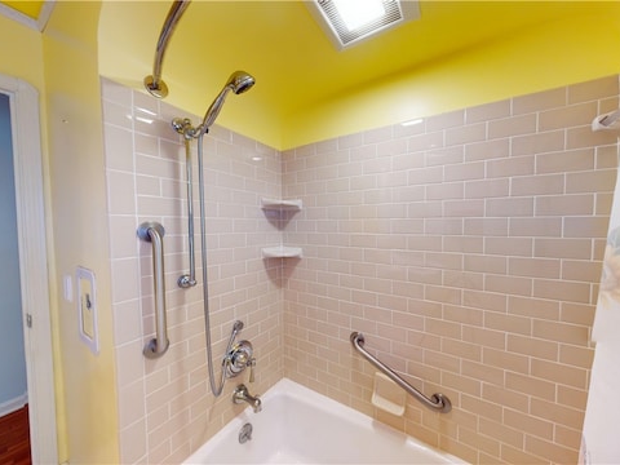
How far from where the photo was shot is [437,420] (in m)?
1.03

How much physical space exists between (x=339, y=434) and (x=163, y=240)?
130 cm

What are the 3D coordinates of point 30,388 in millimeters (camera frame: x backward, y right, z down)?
(-1294, -1251, 714)

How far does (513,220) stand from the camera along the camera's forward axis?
0.82m

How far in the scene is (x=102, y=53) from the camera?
0.84 m

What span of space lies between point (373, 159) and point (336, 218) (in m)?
0.36

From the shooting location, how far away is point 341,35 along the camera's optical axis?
0.99m

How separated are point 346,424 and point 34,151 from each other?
195 centimetres

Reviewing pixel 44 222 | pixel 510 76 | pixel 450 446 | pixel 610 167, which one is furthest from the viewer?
pixel 44 222

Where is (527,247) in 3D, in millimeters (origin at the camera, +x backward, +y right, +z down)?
(-799, 820, 55)

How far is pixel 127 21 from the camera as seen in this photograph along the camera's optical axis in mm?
859

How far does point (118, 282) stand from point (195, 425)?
2.43ft

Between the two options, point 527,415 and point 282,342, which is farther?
point 282,342

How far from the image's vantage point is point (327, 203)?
52.5 inches

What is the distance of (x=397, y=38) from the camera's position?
94 centimetres

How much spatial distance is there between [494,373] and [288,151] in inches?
58.7

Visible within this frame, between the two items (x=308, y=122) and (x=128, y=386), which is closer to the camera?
(x=128, y=386)

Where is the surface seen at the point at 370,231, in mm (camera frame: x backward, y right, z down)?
(-1189, 323, -4)

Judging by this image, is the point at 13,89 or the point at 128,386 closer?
the point at 128,386

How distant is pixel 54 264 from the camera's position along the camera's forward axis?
1.28 meters

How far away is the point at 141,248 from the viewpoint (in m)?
0.92

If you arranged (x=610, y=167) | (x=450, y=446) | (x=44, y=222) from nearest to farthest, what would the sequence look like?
1. (x=610, y=167)
2. (x=450, y=446)
3. (x=44, y=222)

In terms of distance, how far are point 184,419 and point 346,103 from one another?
5.34ft
